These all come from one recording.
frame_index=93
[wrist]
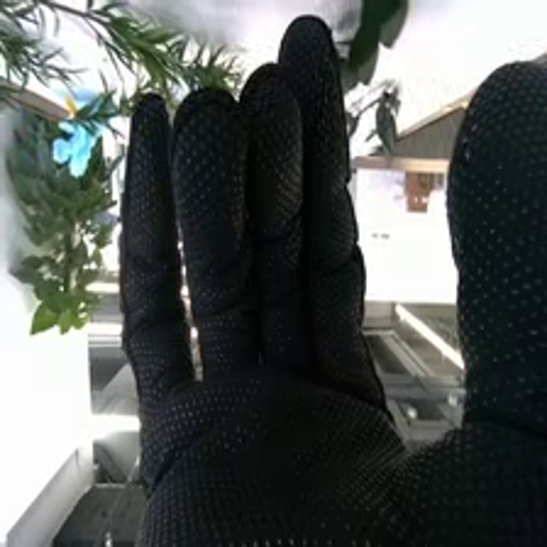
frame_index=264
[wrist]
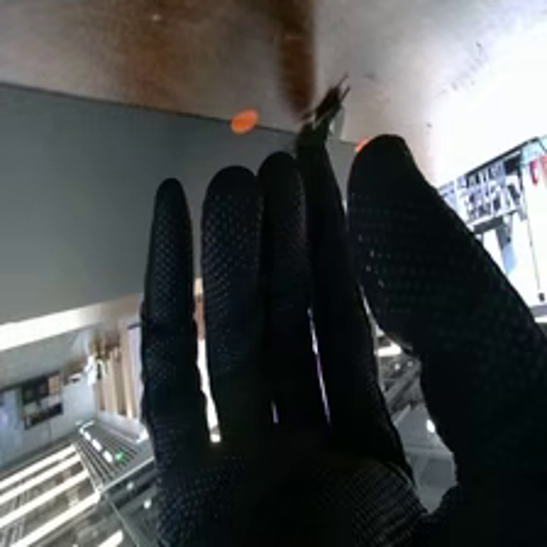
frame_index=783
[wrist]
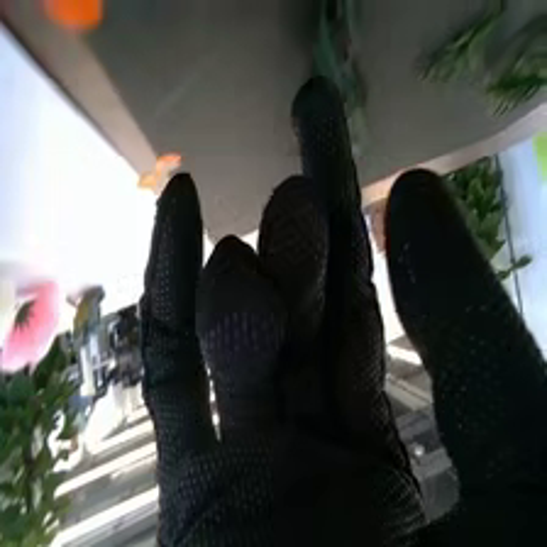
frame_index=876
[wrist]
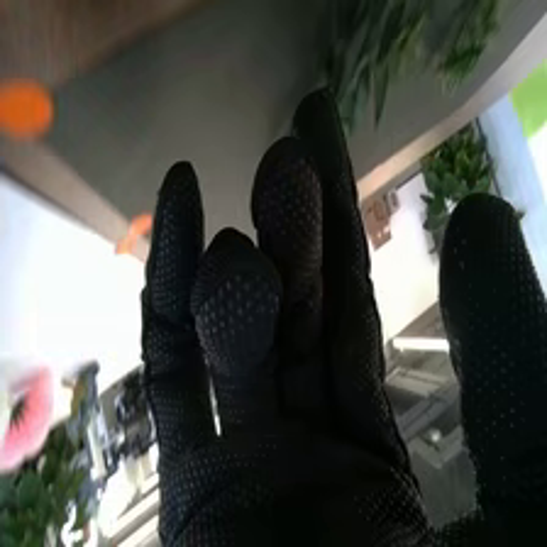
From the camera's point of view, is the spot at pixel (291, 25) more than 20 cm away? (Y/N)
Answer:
N
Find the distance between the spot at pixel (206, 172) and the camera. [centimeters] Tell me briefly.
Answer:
I'd estimate 15.4 cm.
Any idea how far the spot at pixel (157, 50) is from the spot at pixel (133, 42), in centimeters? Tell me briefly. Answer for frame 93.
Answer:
Looks like 1.0 cm.
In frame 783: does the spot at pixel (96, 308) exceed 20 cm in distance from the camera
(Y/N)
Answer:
Y
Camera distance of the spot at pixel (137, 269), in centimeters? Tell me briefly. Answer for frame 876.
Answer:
It's roughly 19.8 cm from the lens.
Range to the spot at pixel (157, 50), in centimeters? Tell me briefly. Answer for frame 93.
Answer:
About 11.9 cm from the camera.
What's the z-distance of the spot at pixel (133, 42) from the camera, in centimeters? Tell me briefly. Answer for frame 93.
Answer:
About 11.2 cm from the camera.
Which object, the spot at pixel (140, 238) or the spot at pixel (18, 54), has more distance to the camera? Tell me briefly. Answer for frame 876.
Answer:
Farther: the spot at pixel (140, 238)
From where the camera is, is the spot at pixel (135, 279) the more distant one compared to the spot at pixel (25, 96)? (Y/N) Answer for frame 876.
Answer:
Y
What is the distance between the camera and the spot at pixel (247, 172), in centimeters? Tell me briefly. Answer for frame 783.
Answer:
About 19.1 cm from the camera.
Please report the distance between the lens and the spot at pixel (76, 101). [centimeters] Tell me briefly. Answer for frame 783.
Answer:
Roughly 9.7 cm from the viewpoint.
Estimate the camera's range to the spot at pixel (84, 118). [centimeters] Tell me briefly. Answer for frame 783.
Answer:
10.5 cm.
